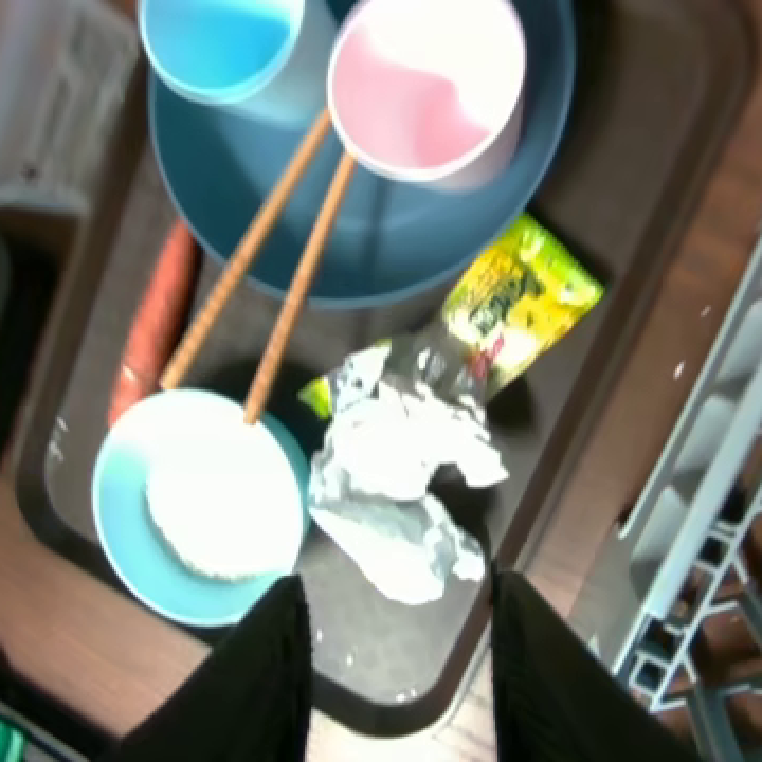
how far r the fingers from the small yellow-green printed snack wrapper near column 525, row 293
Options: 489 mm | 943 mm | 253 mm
253 mm
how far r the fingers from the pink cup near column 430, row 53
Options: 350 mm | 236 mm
236 mm
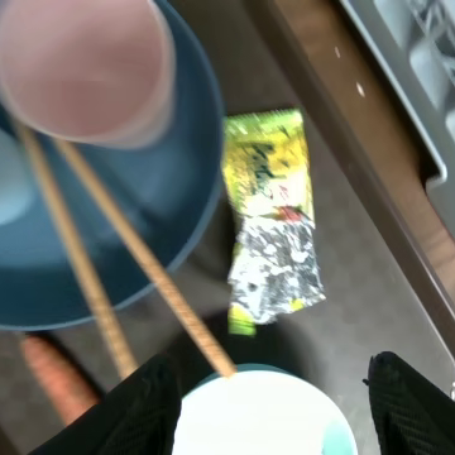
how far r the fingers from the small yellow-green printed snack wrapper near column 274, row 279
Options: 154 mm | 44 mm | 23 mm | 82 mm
154 mm
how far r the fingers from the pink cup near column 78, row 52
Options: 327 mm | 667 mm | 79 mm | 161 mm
161 mm
